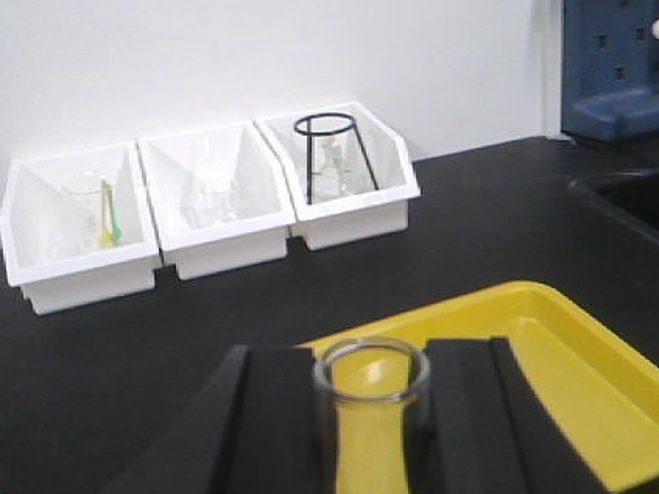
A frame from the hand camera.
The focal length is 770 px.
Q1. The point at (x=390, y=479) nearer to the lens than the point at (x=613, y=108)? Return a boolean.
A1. True

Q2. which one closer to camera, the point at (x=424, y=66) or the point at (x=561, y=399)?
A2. point at (x=561, y=399)

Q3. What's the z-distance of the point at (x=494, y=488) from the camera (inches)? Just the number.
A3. 3.4

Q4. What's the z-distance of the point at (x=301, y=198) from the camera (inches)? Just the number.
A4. 35.7

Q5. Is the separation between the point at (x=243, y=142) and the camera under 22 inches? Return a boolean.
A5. False

